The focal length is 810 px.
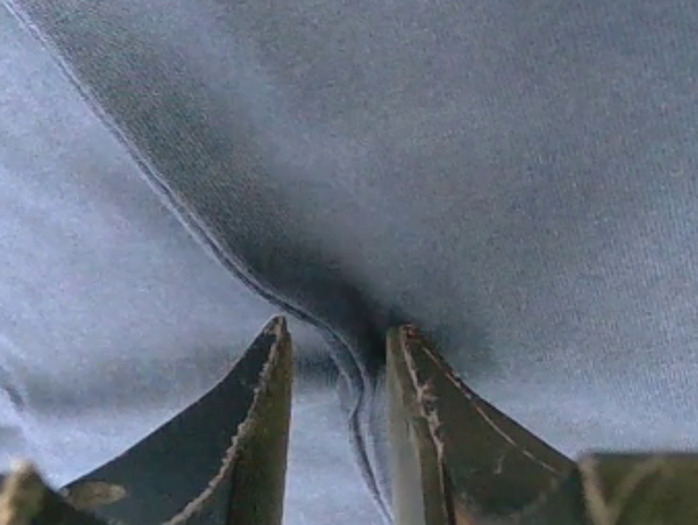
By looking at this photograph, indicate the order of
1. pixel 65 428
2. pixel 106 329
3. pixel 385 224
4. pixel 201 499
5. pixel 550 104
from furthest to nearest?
pixel 65 428 > pixel 106 329 > pixel 385 224 > pixel 550 104 > pixel 201 499

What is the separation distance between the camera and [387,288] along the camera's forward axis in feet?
0.470

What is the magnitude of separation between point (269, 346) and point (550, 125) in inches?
2.15

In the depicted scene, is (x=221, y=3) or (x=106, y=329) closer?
(x=221, y=3)

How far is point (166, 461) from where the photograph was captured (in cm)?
8.4

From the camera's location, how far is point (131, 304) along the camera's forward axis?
0.551ft

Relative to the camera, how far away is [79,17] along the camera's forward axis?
123mm

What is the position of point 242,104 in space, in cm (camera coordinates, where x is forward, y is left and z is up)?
(12.5, 1.6, 2.4)

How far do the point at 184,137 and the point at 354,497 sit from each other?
0.330 feet

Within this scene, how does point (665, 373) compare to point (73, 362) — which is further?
point (73, 362)

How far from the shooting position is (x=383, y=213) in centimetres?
13.2

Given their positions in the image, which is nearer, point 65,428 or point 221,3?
point 221,3

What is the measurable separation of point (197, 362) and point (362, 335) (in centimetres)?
4.2

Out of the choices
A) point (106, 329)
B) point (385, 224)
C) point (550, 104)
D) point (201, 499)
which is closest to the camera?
point (201, 499)

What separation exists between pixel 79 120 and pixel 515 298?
0.262 feet

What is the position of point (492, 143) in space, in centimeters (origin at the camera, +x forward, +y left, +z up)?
(11.8, -2.1, 1.7)

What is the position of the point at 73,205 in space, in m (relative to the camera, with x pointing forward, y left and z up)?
(0.153, 0.052, 0.011)

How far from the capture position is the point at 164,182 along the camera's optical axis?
0.464 feet

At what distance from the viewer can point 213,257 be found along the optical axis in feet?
0.491

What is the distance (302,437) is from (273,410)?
0.072m

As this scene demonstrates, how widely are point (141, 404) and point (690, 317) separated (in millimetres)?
123

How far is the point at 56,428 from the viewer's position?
0.677 feet

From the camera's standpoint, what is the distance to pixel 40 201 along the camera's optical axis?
154mm
